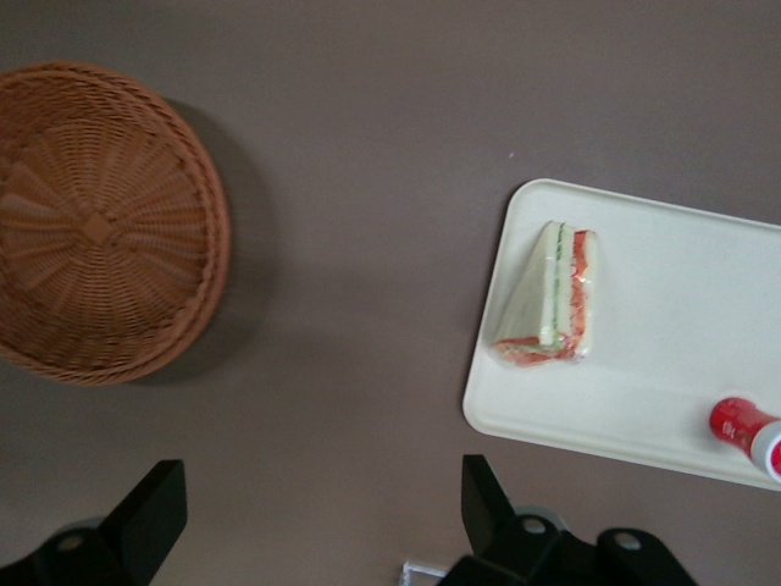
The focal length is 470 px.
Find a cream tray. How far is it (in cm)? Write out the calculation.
Pixel: (685, 319)
Edge pixels: (618, 459), (668, 204)
Apparent size = √((668 − 618)² + (459 − 204)²) = 260 px
Physical size ≈ 27.0 cm
Depth = focal length × physical size ÷ apparent size = 470 × 27.0 ÷ 260 = 48.8 cm
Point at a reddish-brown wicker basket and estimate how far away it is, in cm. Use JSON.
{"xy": [98, 220], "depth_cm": 47.0}
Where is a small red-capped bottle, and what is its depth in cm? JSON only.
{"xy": [743, 435], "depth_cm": 45.4}
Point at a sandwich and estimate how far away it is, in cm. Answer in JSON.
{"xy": [553, 300], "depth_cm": 40.2}
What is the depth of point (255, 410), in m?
0.51
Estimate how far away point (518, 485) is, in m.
0.52
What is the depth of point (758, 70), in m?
0.44
